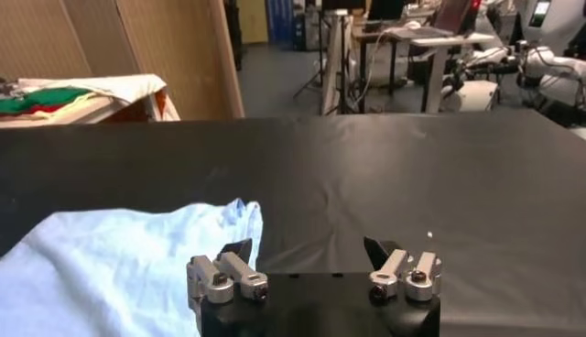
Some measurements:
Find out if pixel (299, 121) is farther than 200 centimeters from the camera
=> no
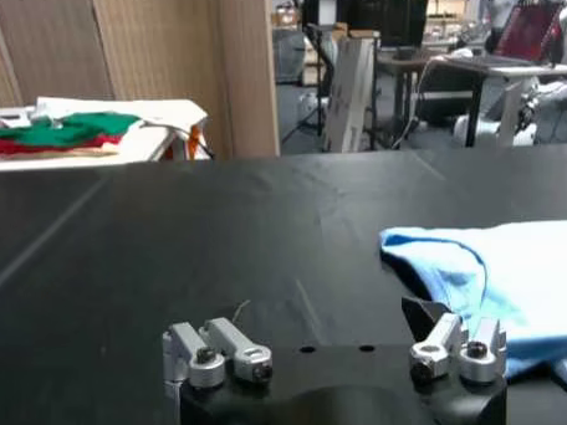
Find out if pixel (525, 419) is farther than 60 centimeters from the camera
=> no
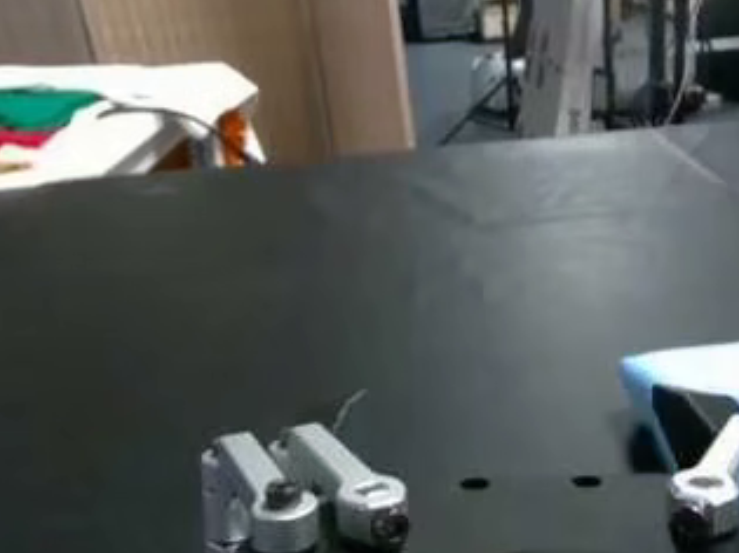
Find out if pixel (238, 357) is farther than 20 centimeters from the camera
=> yes
